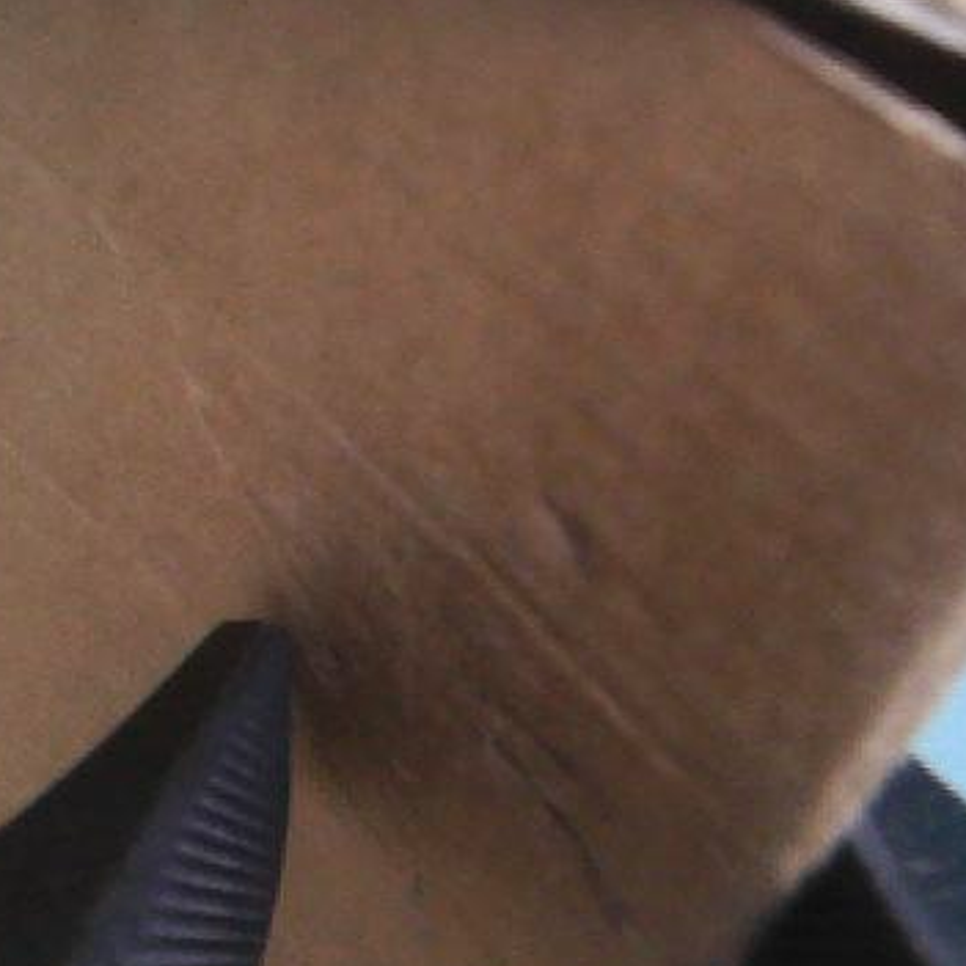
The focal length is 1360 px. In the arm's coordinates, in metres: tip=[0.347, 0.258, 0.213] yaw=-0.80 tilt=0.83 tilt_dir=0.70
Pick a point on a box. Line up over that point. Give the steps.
Box: pixel (518, 320)
Spot straight below the gripper: (502, 722)
Gap right in the picture ≈ -0.003 m
Gap up in the picture ≈ 0.017 m
Picture right, in the arm's axes = (cos(yaw), sin(yaw)) = (cos(-0.80), sin(-0.80)) = (0.697, -0.717)
Picture up, in the arm's axes = (-sin(yaw), cos(yaw)) = (0.717, 0.697)
Move = gap right * picture right + gap up * picture up = -0.003 * (0.697, -0.717) + 0.017 * (0.717, 0.697) = (0.010, 0.014) m
Target = tip + move = (0.347, 0.258) + (0.010, 0.014) = (0.357, 0.272) m
Distance to move = sqrt(0.010^2 + 0.014^2) = 0.017 m
Lined up to begin with (within 0.02 m)? 0.017 < 0.02, so yes
